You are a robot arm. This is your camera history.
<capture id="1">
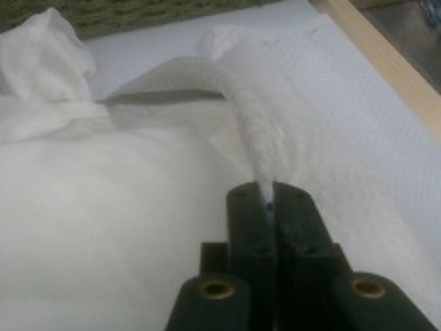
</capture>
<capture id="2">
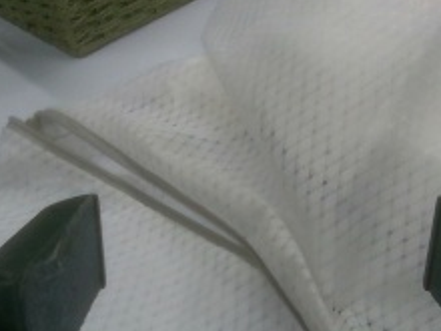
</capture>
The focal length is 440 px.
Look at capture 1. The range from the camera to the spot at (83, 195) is 8.3 inches.
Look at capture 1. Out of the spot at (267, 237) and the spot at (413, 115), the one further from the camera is the spot at (413, 115).
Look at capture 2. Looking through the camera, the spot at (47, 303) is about 2.8 inches away.
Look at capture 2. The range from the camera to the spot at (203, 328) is 7.4 inches.
